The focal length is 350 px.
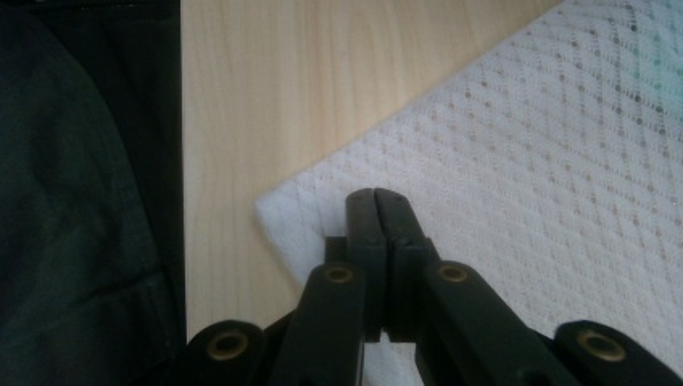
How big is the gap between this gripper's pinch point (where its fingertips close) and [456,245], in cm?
3.3

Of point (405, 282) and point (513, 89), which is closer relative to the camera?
point (405, 282)

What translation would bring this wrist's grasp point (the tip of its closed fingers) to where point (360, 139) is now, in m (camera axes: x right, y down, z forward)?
(-0.002, -0.026, 0.014)

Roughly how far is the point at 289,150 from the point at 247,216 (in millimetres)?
27

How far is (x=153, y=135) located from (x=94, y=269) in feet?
0.240

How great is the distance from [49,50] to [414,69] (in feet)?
0.618

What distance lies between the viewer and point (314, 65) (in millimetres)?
132

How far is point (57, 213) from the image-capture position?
16.3 centimetres

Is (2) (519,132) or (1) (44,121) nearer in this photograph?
(2) (519,132)

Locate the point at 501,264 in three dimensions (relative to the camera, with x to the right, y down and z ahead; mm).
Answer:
(55, 25, 119)

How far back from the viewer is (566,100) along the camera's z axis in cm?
13.1

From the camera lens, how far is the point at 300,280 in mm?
115

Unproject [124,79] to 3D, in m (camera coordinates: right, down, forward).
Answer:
(-0.118, -0.062, 0.191)

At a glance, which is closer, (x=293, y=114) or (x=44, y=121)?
(x=293, y=114)

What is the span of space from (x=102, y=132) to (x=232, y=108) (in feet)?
0.343

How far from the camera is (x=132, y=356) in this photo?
0.503 feet

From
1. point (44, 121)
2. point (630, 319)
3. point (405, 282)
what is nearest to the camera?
point (405, 282)

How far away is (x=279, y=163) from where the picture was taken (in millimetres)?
124

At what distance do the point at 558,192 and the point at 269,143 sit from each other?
10.4cm

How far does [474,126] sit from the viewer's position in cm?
12.8

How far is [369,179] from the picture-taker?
12.5 cm

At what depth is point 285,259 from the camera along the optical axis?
116 mm

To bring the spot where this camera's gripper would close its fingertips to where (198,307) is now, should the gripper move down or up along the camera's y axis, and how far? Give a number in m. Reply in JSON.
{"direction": "down", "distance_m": 0.030}

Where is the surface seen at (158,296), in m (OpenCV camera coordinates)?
(-0.091, 0.052, 0.173)

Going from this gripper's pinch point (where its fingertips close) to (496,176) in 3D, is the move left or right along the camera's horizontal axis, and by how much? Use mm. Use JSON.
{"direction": "right", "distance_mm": 47}

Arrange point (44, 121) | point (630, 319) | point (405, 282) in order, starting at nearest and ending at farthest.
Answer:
point (405, 282) → point (630, 319) → point (44, 121)

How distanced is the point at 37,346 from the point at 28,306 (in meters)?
0.018
